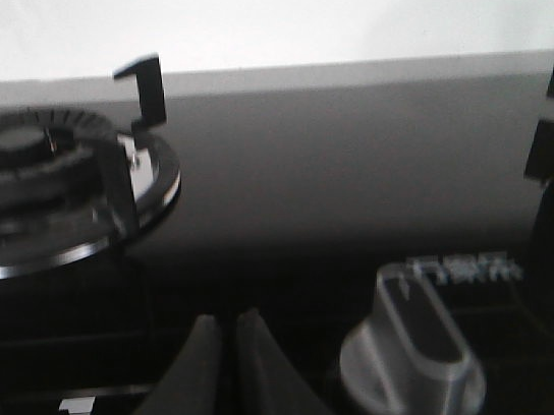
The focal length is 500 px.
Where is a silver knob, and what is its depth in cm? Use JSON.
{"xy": [409, 367], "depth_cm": 13.6}
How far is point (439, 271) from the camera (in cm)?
23.1
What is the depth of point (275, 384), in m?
0.078
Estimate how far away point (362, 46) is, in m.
0.555
